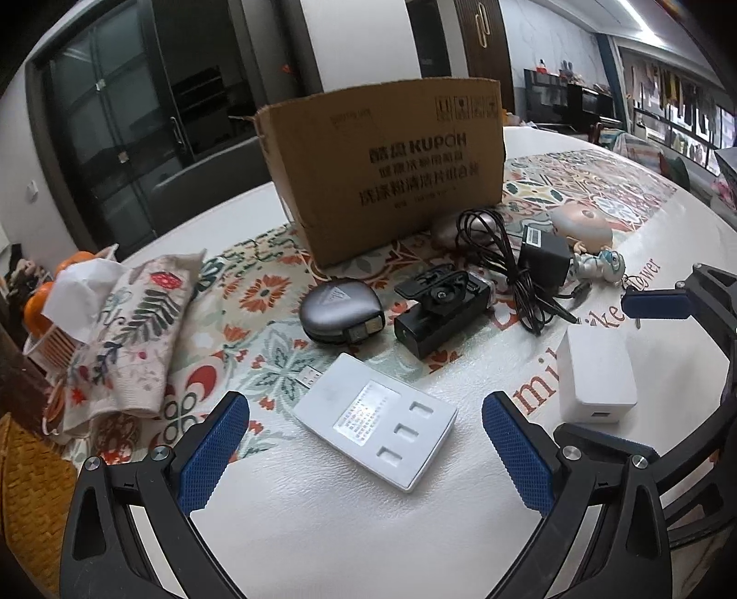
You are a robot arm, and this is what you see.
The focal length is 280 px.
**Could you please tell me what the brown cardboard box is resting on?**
The table

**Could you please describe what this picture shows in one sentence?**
A robot gripper's view of a dining table with a patterned cover, holding a cardboard box, small electronic gadgets, a black cable and a floral fabric tissue holder, with a room in the background.

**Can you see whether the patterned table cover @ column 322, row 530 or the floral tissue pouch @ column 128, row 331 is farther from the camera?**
the floral tissue pouch

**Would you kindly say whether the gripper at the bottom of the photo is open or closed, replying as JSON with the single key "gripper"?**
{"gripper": "open"}

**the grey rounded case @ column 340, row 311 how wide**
0.054 metres

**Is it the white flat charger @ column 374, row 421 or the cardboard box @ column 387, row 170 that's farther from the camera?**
the cardboard box

